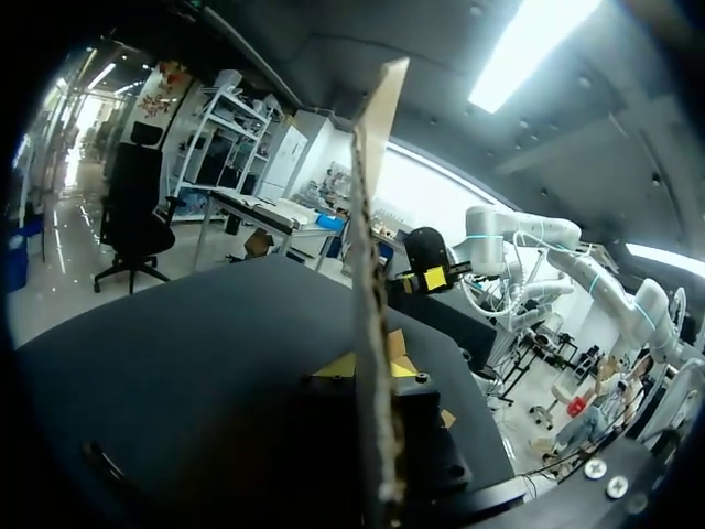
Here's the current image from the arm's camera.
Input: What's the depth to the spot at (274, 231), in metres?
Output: 1.31
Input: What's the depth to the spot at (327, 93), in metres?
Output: 3.67
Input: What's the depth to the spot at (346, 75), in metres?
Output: 3.19
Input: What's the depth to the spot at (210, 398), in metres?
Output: 0.20
